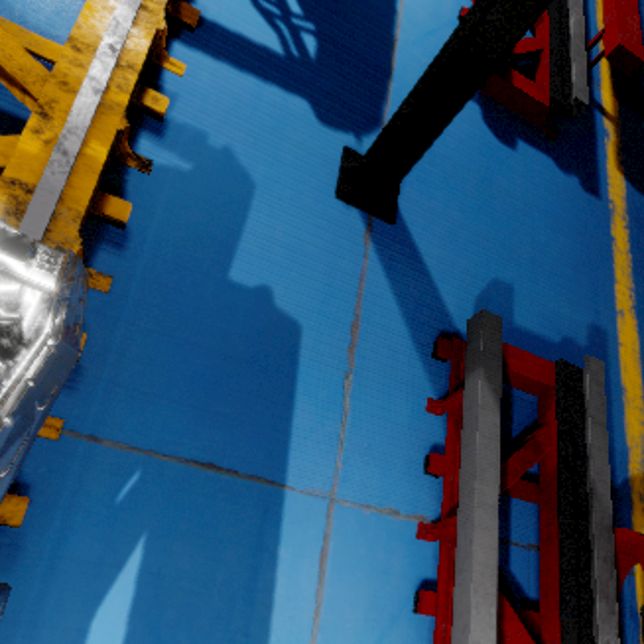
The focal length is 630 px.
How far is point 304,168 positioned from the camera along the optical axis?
11.5 feet

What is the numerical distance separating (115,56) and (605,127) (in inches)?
152

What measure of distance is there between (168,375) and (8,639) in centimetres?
109

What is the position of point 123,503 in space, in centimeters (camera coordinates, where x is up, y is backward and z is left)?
(-69, -237, 73)

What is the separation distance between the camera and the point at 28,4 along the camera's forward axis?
3215 millimetres

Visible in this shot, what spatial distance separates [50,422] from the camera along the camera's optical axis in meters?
2.40

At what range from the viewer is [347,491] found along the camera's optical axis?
9.05 ft

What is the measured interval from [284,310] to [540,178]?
2.39 metres

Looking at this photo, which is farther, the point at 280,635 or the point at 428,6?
the point at 428,6

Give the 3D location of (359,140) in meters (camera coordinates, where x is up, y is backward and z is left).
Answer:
(1.01, -3.78, -0.25)

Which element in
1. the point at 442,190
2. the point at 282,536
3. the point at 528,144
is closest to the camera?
the point at 282,536

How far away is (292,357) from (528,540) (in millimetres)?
1532

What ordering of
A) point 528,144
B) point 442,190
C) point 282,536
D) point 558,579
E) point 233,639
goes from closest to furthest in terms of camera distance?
1. point 233,639
2. point 282,536
3. point 558,579
4. point 442,190
5. point 528,144

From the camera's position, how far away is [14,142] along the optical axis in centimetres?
268

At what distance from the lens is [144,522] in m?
2.37

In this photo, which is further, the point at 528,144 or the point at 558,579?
the point at 528,144

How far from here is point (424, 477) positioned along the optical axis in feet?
9.69

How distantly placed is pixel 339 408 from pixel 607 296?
2.34m

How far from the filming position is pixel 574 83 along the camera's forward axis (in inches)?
173

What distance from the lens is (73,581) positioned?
7.19 feet

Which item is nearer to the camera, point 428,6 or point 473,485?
point 473,485

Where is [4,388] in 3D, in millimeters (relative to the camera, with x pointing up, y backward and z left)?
(-143, -1307, 611)

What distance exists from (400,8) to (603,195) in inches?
76.8
